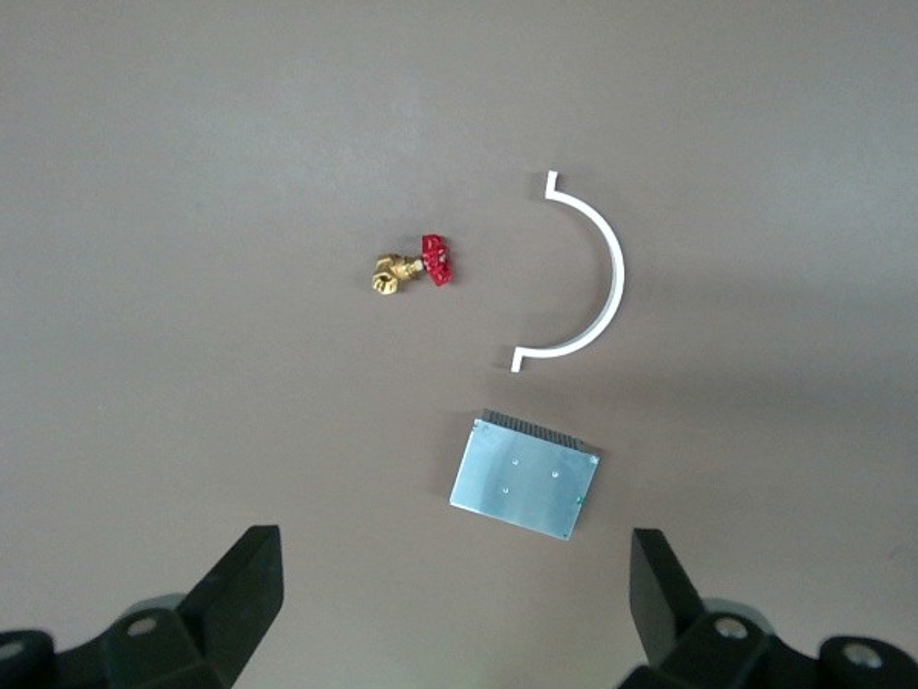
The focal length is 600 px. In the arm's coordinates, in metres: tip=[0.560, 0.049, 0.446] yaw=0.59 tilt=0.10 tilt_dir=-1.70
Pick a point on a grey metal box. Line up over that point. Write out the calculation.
Grey metal box: at (524, 475)
Where the gripper would land: (511, 327)
Offset right in the picture ≈ 0.012 m
Offset up in the picture ≈ -0.148 m
Picture right, in the arm's axes = (cos(yaw), sin(yaw)) = (cos(0.59), sin(0.59)) = (0.831, 0.556)
Picture up, in the arm's axes = (-sin(yaw), cos(yaw)) = (-0.556, 0.831)
Move = offset right × picture right + offset up × picture up = 0.012 × (0.831, 0.556) + (-0.148) × (-0.556, 0.831) = (0.092, -0.116) m
Goal = tip + move = (0.560, 0.049) + (0.092, -0.116) = (0.652, -0.067) m
Length of the move = √(0.092² + (-0.116)²) = 0.148 m
Lined up already (within 0.02 m)? 0.148 ≥ 0.02, so no
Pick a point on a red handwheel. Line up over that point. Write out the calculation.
Red handwheel: at (438, 261)
Where the gripper would land: (511, 327)
Offset right in the picture ≈ -0.066 m
Offset up in the picture ≈ 0.069 m
Picture right, in the arm's axes = (cos(yaw), sin(yaw)) = (cos(0.59), sin(0.59)) = (0.831, 0.556)
Picture up, in the arm's axes = (-sin(yaw), cos(yaw)) = (-0.556, 0.831)
Move = offset right × picture right + offset up × picture up = -0.066 × (0.831, 0.556) + 0.069 × (-0.556, 0.831) = (-0.093, 0.021) m
Goal = tip + move = (0.560, 0.049) + (-0.093, 0.021) = (0.467, 0.070) m
Length of the move = √((-0.093)² + 0.021²) = 0.095 m
Lined up already (within 0.02 m)? 0.095 ≥ 0.02, so no
